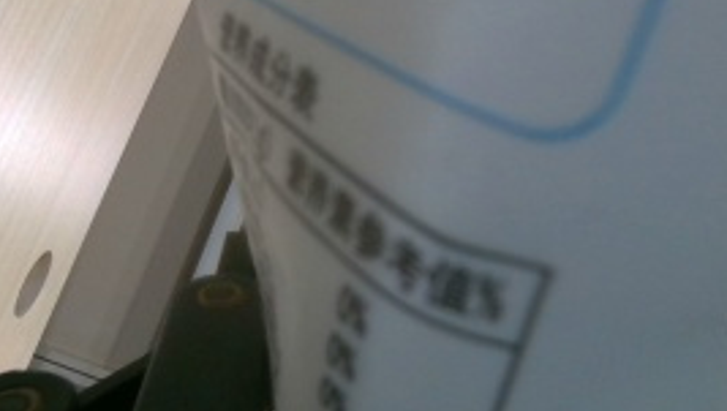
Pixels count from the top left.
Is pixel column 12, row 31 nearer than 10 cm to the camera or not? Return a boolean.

False

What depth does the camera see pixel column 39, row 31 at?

Somewhere near 27 cm.

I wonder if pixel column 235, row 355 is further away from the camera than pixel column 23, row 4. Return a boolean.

False

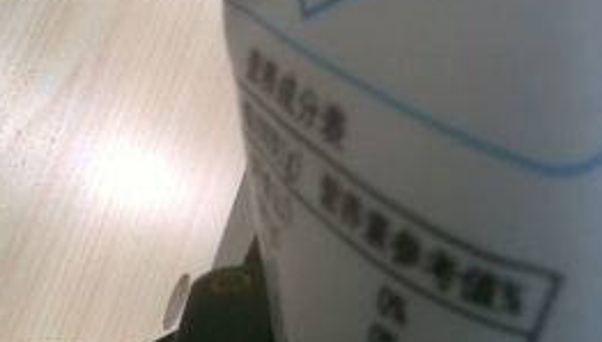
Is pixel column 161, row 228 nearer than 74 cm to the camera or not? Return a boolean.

True

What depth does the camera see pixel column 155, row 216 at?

Somewhere near 31 cm.

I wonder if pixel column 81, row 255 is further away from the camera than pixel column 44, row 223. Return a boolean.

True

